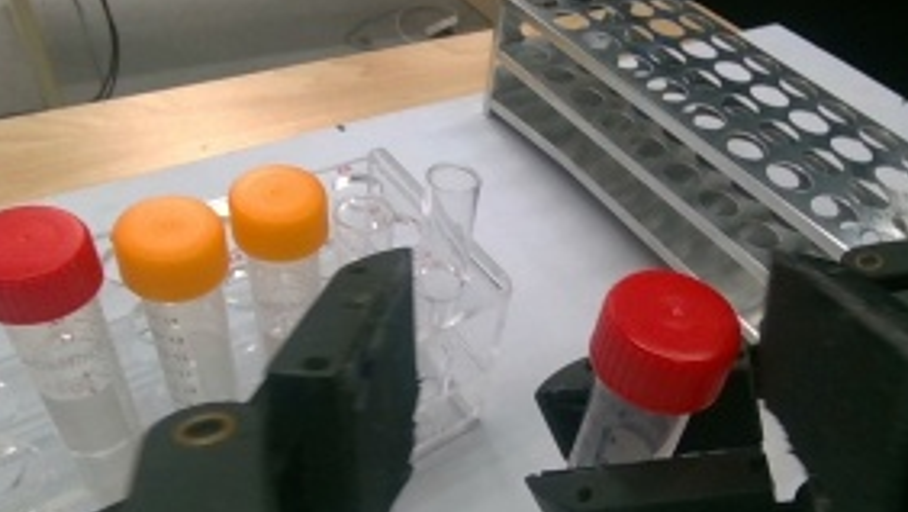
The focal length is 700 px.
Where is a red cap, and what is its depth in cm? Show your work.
Position in the image: (27, 259)
Opposite edges: (10, 211), (47, 321)
Span in the image = √((47 - 10)² + (321 - 211)²) = 116 px
Actual span ≈ 2.1 cm
Distance from the camera = focal length · actual span / span in the image = 700 · 2.1 / 116 = 12.7 cm
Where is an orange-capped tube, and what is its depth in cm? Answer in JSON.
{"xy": [169, 243], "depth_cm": 13.5}
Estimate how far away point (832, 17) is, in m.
1.128
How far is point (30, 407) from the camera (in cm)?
16.3
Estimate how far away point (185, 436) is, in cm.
6.5
